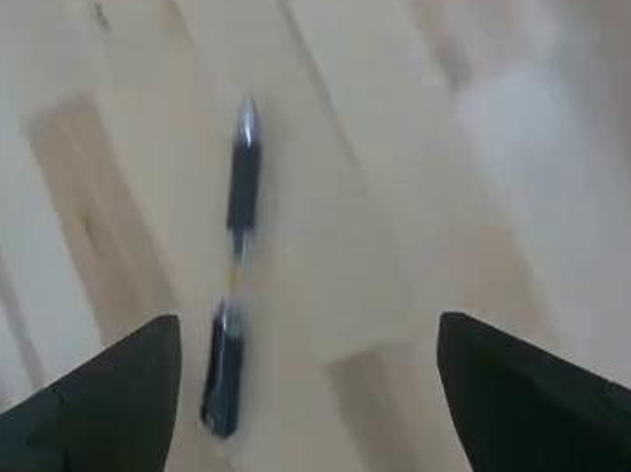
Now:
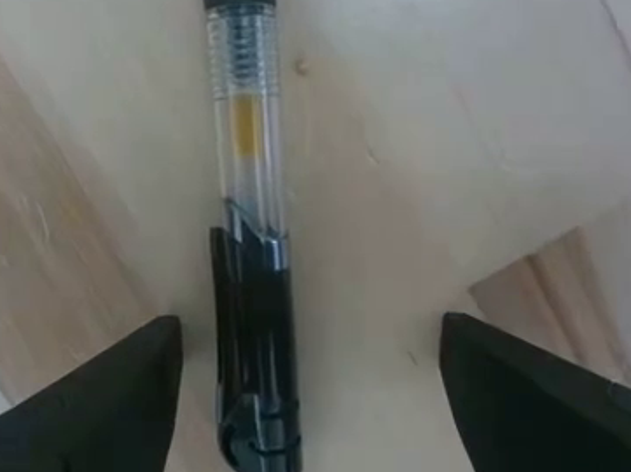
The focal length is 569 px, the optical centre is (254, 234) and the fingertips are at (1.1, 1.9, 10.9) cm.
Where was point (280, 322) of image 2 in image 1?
[235, 360]
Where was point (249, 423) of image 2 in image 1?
[212, 404]
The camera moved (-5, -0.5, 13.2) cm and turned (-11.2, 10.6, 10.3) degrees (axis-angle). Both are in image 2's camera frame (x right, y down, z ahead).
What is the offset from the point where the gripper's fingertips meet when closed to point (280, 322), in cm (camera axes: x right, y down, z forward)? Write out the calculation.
Same point in image 1: (235, 360)
Lens distortion: small
Corrected for the turn = (235, 360) rotated by (11.2, -10.6, -10.3) degrees = (143, 259)
Disparity in x = 143 - 280 = -137 px
Pixels from centre = 143 - 254 = -111 px
Depth = (focal length * move right - pixels from centre * move ahead) / disparity = (569 * (-5) - (-111) * 13.2) / (-137) = (-2845 - (-1465.2)) / (-137) = -1379.8 / (-137) = 10.1 cm
Right of the camera = (x - centre x) * depth / focal length = (280 - 254) * 10.1 / 569 = 0.5 cm
Down from the camera = (y - centre y) * depth / focal length = (322 - 234) * 10.1 / 569 = 1.6 cm
Offset = (right, down, depth) - fingertips = (0.5, 1.6, 10.1) - (1.1, 1.9, 10.9) = (-0.6, -0.3, -0.8) cm
Would closing now pinch that exact spot? yes
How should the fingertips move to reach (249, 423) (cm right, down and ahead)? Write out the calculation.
Same point in image 1: (212, 404)
Lens distortion: small
Corrected for the turn = (212, 404) rotated by (11.2, -10.6, -10.3) degrees = (129, 305)
Disparity in x = 129 - 249 = -120 px
Pixels from centre = 129 - 254 = -125 px
Depth = (focal length * move right - pixels from centre * move ahead) / disparity = (569 * (-5) - (-125) * 13.2) / (-120) = (-2845 - (-1650)) / (-120) = -1195 / (-120) = 10.0 cm
Right of the camera = (x - centre x) * depth / focal length = (249 - 254) * 10.0 / 569 = -0.1 cm
Down from the camera = (y - centre y) * depth / focal length = (423 - 234) * 10.0 / 569 = 3.3 cm
Offset = (right, down, depth) - fingertips = (-0.1, 3.3, 10.0) - (1.1, 1.9, 10.9) = (-1.2, 1.4, -0.9) cm
Would closing now pinch that exact spot? maybe
